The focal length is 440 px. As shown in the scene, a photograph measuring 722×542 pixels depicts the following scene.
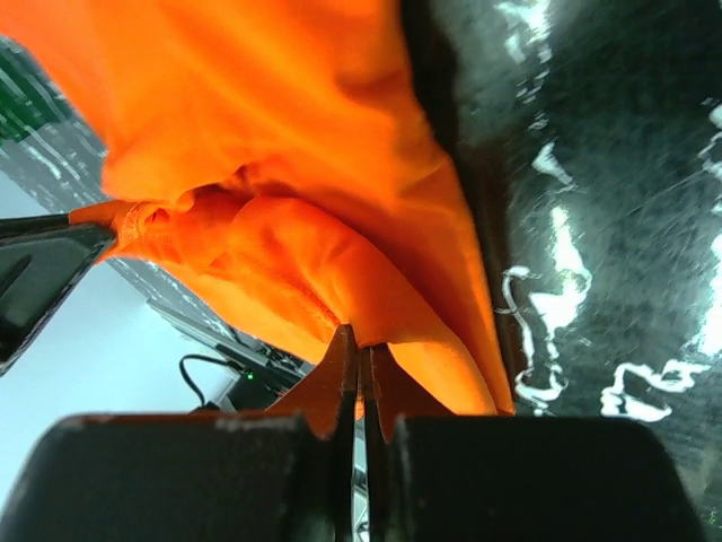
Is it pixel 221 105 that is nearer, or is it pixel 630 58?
pixel 630 58

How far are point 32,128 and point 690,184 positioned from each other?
409 mm

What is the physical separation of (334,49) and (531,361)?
15.0cm

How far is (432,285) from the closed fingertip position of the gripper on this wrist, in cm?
3.1

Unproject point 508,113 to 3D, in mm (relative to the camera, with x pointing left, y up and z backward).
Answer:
(-33, 38, -103)

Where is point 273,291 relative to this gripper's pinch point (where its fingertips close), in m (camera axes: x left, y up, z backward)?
(0.034, 0.013, -0.021)

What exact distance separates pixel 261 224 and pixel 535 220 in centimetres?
9.4

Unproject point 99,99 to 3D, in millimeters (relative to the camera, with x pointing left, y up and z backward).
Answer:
(120, 79, -197)

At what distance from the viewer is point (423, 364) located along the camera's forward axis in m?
0.164

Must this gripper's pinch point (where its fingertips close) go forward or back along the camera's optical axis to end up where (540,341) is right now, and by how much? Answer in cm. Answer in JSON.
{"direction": "forward", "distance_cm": 2.2}

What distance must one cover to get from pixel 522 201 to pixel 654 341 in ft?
0.208

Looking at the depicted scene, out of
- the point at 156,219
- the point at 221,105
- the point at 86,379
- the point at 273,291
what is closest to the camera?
the point at 221,105

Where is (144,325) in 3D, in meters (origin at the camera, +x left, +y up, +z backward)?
(0.406, -0.092, -0.808)

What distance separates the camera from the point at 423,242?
14.1 cm

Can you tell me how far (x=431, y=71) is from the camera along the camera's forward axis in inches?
4.16

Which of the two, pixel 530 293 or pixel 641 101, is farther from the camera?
pixel 530 293

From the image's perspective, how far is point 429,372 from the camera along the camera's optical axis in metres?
0.168

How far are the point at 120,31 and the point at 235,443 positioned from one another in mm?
128

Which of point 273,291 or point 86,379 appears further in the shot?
point 86,379

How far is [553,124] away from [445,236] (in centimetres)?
4.7

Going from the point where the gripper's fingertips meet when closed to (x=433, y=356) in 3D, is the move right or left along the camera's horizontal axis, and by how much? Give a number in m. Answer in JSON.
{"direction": "right", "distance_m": 0.026}

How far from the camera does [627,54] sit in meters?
0.080

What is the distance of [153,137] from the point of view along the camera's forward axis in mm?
138

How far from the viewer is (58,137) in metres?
0.311

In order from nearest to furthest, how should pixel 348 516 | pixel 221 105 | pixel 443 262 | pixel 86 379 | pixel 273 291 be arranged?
pixel 348 516
pixel 221 105
pixel 443 262
pixel 273 291
pixel 86 379

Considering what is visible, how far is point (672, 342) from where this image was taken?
13.2 centimetres

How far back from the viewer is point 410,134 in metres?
0.106
